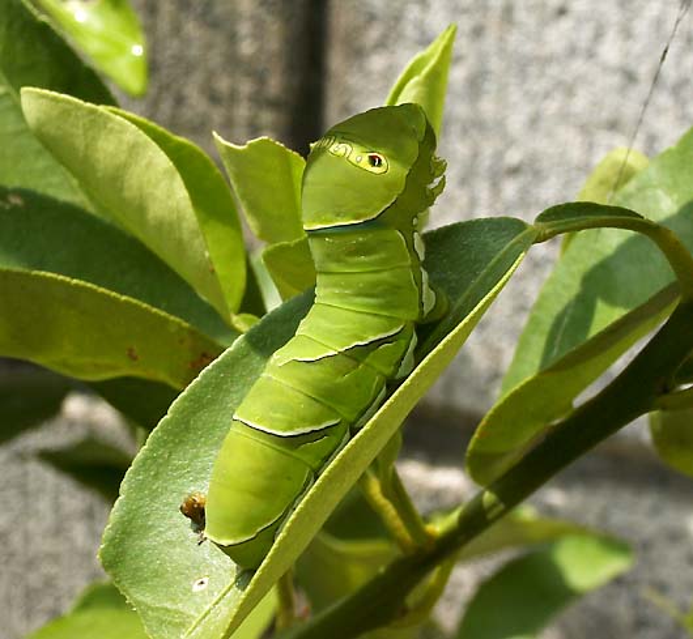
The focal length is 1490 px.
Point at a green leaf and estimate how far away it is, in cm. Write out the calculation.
Pixel: (127, 180)
Endpoints: (35, 89), (229, 314)
Size in the image = √((229 − 35)² + (314 − 89)²) = 297 px
Actual size ≈ 2.7 cm
Distance from the camera = focal length × actual size / size in the image = 1490 × 2.7 / 297 = 13.5 cm
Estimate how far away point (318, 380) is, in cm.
13.1
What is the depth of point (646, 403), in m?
0.13
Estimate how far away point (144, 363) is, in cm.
14.5
